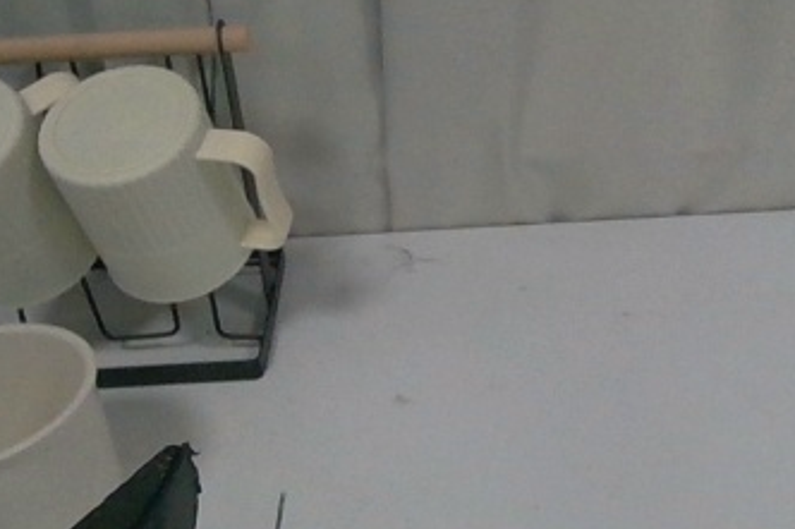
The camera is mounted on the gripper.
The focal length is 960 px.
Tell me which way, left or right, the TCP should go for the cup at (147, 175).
left
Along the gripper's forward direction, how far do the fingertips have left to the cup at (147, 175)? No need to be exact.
30 centimetres
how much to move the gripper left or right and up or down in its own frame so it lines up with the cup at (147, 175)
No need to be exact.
left by 15 centimetres, down by 11 centimetres
